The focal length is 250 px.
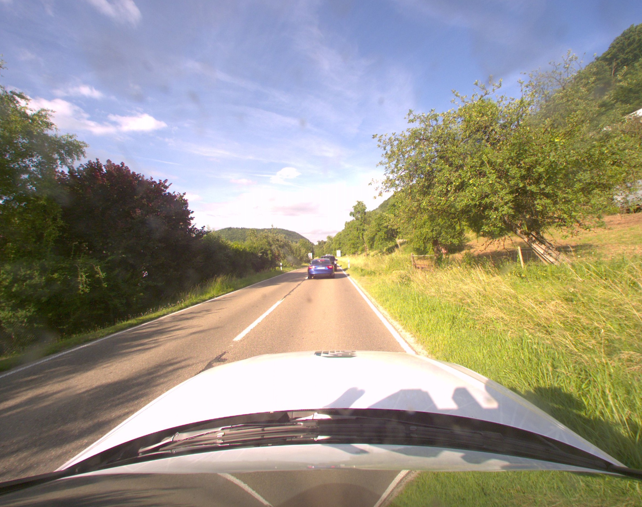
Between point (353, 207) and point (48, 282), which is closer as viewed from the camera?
point (48, 282)

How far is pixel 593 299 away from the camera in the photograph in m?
4.11

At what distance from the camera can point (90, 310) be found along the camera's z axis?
1077 cm

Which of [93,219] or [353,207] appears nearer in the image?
[93,219]

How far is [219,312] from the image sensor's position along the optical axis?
24.5 ft

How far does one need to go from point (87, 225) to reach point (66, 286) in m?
4.00

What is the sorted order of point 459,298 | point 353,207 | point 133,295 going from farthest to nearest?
point 353,207 > point 133,295 > point 459,298

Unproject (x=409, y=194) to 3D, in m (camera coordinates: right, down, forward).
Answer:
(2.79, -1.82, 7.87)

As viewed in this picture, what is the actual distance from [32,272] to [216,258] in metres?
11.4

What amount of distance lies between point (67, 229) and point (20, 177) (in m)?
2.93

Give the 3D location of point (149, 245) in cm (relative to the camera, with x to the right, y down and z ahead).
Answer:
(-803, -39, 1235)

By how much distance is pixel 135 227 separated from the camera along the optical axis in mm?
12366

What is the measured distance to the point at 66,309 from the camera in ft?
29.8

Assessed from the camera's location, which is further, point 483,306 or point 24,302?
point 24,302

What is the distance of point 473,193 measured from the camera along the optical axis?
605 centimetres

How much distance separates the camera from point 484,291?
18.8 feet

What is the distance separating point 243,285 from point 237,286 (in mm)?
665

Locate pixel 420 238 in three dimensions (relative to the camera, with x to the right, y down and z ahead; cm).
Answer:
(839, -125, 2098)

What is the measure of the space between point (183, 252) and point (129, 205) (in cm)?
360

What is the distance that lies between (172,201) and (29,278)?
6756 mm

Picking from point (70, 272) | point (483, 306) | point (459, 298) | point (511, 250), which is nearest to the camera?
point (483, 306)

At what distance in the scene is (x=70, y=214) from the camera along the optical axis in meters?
10.8

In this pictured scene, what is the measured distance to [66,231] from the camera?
35.8 ft
